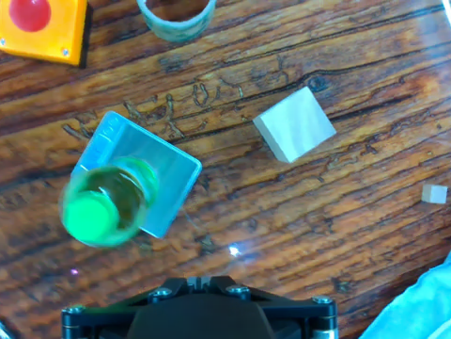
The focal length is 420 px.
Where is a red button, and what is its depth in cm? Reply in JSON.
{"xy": [27, 23], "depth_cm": 46.4}
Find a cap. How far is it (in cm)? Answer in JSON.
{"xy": [86, 221], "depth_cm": 31.1}
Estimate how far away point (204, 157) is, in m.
0.534
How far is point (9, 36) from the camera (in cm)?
46.6
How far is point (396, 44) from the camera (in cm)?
52.9
